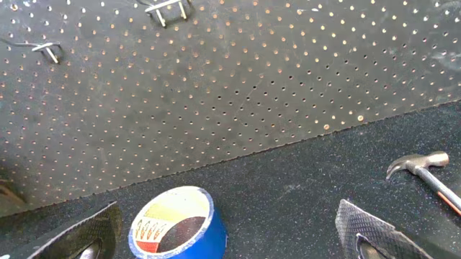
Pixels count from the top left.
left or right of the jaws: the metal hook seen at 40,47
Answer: Left.
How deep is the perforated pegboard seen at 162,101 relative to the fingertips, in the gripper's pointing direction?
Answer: 24.5 centimeters.
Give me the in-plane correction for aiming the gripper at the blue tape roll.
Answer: Left 2.3 centimeters, down 12.3 centimeters.
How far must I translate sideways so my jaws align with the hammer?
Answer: Right 19.8 centimeters.
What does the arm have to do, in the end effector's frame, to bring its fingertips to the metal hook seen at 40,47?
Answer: Left 25.0 centimeters, up 2.7 centimeters, forward 24.3 centimeters.
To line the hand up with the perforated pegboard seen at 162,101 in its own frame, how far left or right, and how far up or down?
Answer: Left 10.1 centimeters, down 4.8 centimeters.
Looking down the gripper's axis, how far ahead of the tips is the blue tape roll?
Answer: 6.8 centimeters.
